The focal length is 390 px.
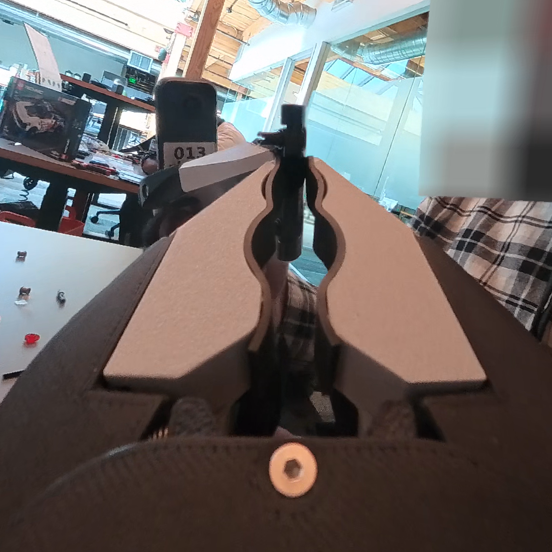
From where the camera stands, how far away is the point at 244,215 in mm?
101

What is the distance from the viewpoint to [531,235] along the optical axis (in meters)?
0.288

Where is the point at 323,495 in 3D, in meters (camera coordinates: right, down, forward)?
(0.006, 0.025, 0.053)

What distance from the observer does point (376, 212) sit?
0.330ft

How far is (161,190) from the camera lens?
0.209 metres

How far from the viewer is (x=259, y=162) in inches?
6.04

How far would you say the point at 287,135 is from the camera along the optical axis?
0.129 metres

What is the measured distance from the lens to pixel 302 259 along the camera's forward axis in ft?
13.217

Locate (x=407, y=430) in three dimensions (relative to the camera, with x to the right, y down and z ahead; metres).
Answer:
(0.020, 0.021, 0.061)

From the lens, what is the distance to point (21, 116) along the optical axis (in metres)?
1.524

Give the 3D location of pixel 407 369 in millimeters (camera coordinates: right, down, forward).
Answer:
(22, 15, 68)

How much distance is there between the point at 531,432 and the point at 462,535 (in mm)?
21

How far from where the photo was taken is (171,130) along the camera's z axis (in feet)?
0.894
